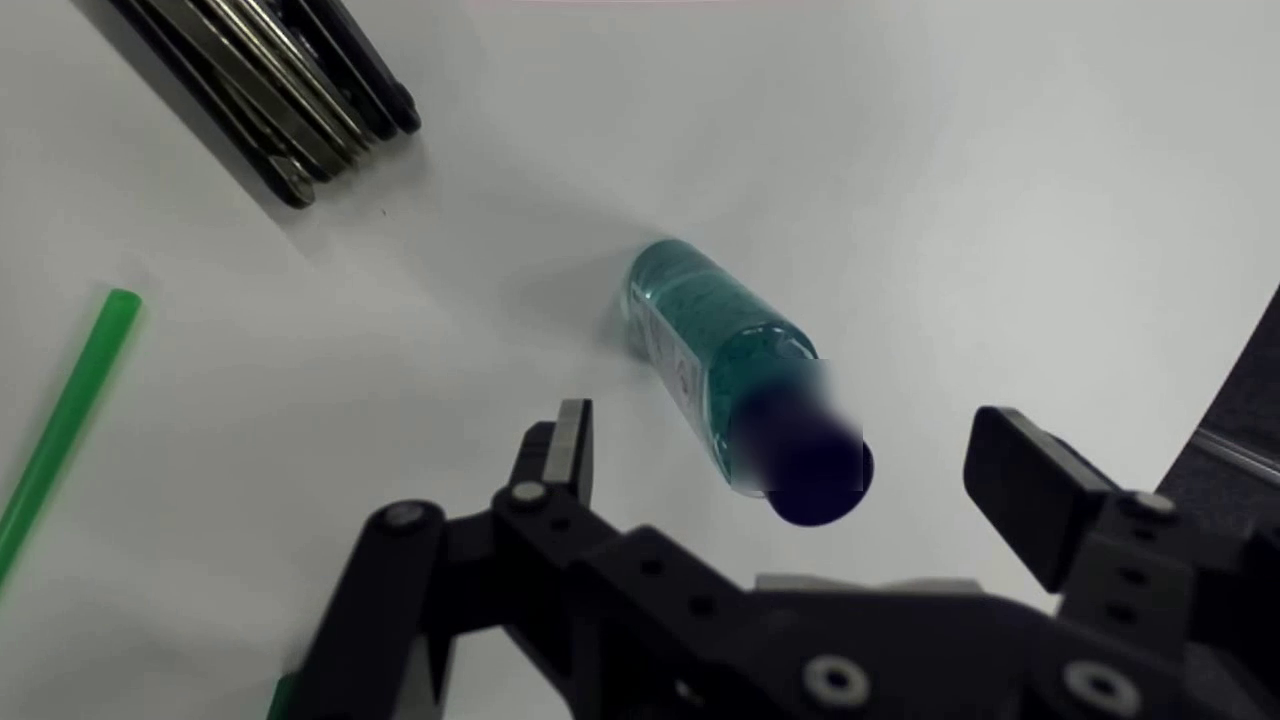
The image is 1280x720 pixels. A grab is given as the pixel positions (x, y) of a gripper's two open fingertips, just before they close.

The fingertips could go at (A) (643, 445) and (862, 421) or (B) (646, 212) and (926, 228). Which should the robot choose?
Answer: A

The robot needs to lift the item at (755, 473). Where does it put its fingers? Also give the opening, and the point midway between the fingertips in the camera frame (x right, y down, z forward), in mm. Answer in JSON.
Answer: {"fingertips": [[628, 393], [885, 392]], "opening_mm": 66, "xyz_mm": [32, 8, 165]}

